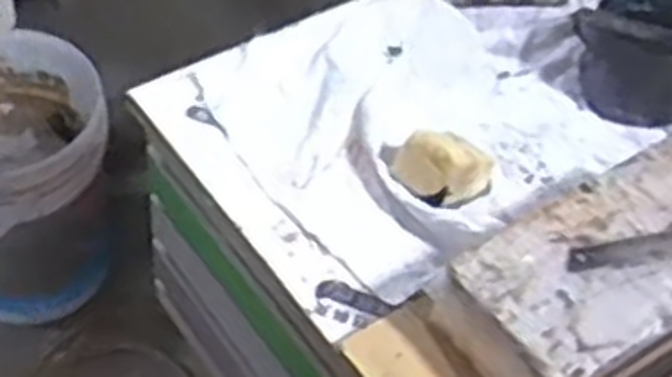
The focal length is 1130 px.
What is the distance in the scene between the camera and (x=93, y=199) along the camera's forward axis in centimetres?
178.5

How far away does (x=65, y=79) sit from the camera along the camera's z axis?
5.624 feet

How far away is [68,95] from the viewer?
1.737 metres

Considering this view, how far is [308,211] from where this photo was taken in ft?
2.642

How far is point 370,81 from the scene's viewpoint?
87.8cm

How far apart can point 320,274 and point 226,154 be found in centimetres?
12.3

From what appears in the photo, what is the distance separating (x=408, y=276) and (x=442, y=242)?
0.032m

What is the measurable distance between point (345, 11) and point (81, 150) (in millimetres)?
717

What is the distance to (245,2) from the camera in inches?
81.56

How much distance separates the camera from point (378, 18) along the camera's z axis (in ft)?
3.107

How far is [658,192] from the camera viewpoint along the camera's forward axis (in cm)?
73.3

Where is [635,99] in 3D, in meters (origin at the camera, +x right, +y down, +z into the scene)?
(0.216, -0.067, 0.869)

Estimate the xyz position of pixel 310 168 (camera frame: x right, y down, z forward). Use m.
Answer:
(-0.020, -0.015, 0.829)

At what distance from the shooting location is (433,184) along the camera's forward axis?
0.791m

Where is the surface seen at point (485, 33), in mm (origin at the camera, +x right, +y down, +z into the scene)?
(121, -129, 954)
